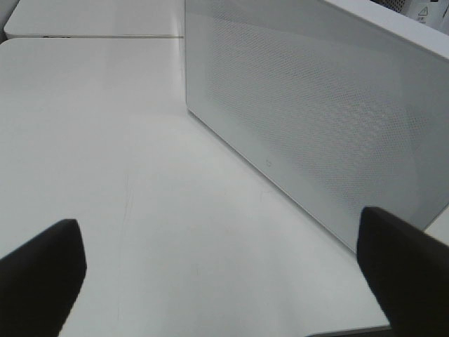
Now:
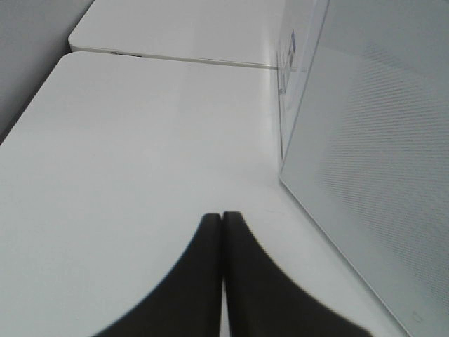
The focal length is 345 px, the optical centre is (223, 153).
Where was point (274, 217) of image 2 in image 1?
[185, 132]
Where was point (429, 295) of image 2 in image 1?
[270, 145]
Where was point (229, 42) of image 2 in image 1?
[143, 21]
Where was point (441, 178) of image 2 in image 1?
[255, 65]
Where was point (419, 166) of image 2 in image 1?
[245, 62]
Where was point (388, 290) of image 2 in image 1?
[254, 155]
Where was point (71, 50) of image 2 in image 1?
[7, 37]
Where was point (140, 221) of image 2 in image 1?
[87, 146]
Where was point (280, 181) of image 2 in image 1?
[189, 110]
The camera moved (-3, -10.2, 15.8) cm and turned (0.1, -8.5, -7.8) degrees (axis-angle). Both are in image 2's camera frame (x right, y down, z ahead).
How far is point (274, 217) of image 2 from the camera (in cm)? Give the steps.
Same point in image 1: (185, 132)
Lens distortion: small
Corrected for the turn = (185, 132) rotated by (-0.1, 8.5, 7.8) degrees = (239, 131)
Shift in y = 131 - 217 = -86 px
Pixels from centre = 131 - 153 = -22 px
Depth = (focal length * move down - pixels from centre * move ahead) / shift = (345 * (-10.2) - (-22) * 15.8) / (-86) = (-3519 - (-347.6)) / (-86) = -3171.4 / (-86) = 36.9 cm
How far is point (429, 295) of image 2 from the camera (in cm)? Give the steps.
Same point in image 1: (270, 145)
Lens distortion: small
Corrected for the turn = (270, 145) rotated by (-0.1, 8.5, 7.8) degrees = (324, 156)
Shift in y = 156 - 295 = -139 px
Pixels from centre = 156 - 153 = 3 px
Depth = (focal length * move down - pixels from centre * move ahead) / shift = (345 * (-10.2) - 3 * 15.8) / (-139) = (-3519 - 47.4) / (-139) = -3566.4 / (-139) = 25.7 cm
